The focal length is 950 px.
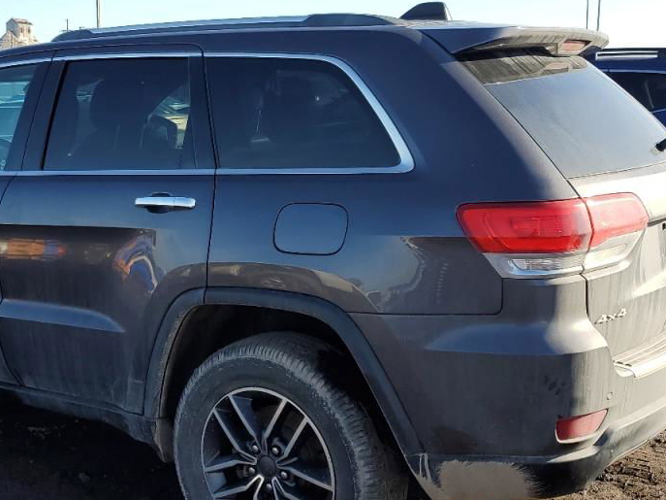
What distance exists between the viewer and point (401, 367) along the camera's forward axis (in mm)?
2980

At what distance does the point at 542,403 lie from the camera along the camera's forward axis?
2861mm

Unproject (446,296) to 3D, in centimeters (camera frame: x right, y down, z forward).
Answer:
(33, 14, 290)

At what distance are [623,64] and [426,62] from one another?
605 centimetres

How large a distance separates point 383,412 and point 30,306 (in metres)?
1.60

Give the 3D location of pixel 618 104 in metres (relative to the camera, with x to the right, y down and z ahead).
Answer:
(1.05, -0.54, 3.69)

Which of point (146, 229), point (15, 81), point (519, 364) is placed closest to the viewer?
point (519, 364)

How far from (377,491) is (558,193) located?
1094mm

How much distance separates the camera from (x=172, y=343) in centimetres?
343

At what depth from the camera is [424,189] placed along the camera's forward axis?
117 inches

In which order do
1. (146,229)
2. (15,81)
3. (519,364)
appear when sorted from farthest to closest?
(15,81) → (146,229) → (519,364)

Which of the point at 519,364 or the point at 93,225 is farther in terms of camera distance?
the point at 93,225

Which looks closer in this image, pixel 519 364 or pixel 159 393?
pixel 519 364

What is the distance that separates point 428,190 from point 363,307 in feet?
1.36

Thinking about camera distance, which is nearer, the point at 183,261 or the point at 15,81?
the point at 183,261

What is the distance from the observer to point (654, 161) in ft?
11.4

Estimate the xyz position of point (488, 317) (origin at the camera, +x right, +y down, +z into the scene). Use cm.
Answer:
(45, 20, 286)

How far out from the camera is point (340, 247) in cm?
305

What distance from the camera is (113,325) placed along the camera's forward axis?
3.57 m

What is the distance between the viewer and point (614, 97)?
147 inches

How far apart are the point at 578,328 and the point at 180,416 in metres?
1.44

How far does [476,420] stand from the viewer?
2.92m

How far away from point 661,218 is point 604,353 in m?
0.63
